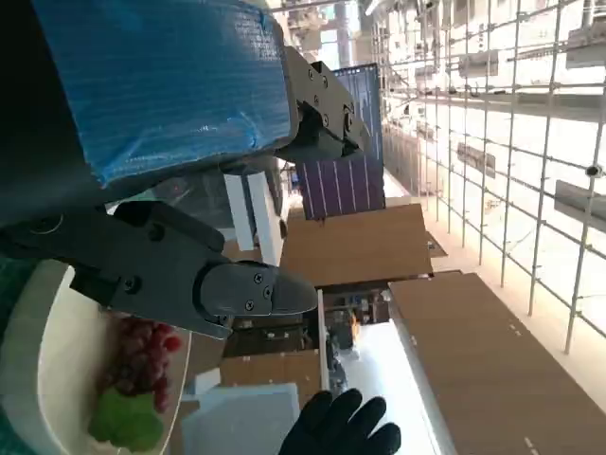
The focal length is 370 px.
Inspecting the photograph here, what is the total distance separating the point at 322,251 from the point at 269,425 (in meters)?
3.319

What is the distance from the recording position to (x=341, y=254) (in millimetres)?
4360

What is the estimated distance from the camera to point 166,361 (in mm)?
403

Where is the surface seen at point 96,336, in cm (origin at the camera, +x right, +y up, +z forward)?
(-21.4, -11.0, 38.3)

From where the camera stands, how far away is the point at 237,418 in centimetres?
115.2

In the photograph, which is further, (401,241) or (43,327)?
(401,241)

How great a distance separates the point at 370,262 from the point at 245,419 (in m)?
3.251

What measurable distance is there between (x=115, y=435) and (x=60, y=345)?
0.105 meters

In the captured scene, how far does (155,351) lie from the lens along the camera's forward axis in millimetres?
397

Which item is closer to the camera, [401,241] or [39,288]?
[39,288]

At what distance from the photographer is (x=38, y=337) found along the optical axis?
0.848 ft

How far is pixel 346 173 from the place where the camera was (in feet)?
5.107

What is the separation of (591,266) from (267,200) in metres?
2.771

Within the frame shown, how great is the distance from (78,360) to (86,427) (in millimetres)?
65

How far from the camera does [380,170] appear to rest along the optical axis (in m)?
1.521

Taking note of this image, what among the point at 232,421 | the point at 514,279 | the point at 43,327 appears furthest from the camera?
the point at 514,279

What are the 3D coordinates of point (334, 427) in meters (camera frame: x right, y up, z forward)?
(0.032, -0.191, 0.359)

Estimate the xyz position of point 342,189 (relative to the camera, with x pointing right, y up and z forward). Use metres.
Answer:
(0.174, 0.175, 1.596)

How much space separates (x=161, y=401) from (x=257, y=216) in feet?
3.644

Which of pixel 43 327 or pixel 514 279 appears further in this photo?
pixel 514 279

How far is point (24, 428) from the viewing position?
0.260m

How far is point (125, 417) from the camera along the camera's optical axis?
357 millimetres

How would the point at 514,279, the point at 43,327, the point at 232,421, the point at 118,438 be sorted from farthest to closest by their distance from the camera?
the point at 514,279
the point at 232,421
the point at 118,438
the point at 43,327
